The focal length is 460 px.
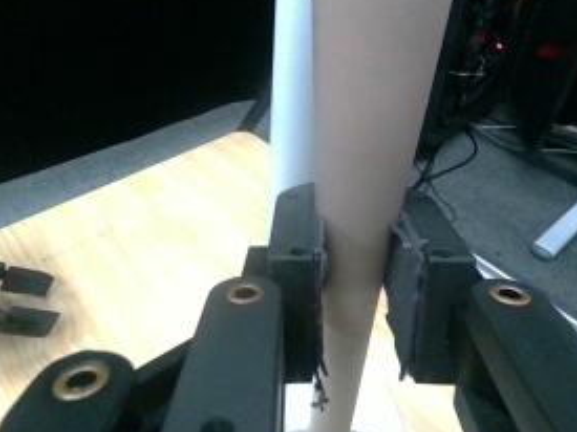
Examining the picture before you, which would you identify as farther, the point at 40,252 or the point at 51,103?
the point at 51,103

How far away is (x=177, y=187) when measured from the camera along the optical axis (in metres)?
0.606

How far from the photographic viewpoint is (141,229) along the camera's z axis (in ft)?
1.792

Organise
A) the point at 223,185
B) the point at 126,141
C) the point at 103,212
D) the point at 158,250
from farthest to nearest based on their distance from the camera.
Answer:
the point at 126,141
the point at 223,185
the point at 103,212
the point at 158,250

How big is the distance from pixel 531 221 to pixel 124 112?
1.360 meters

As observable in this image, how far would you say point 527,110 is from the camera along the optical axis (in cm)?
177.4

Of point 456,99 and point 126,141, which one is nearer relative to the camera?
point 126,141

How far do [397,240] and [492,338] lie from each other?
2.8 cm

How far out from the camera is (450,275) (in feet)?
0.243

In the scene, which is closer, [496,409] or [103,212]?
[496,409]

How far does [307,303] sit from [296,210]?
0.79 inches

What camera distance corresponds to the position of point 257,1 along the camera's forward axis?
145.8cm

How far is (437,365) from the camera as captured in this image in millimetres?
82

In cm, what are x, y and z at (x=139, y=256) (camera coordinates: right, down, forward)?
(-16.5, 4.5, 51.4)

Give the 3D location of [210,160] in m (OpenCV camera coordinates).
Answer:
(-0.110, -0.080, 0.654)

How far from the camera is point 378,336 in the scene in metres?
0.445

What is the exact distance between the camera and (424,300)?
7.6cm

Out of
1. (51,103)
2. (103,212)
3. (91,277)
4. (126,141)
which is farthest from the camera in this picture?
(126,141)

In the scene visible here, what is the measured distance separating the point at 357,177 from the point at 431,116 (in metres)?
1.684

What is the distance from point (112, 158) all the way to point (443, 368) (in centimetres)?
146.8

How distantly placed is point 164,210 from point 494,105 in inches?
73.87

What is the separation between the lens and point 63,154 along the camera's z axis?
4.388ft

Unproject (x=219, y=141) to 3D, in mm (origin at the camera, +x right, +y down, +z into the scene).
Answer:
(-104, -113, 692)
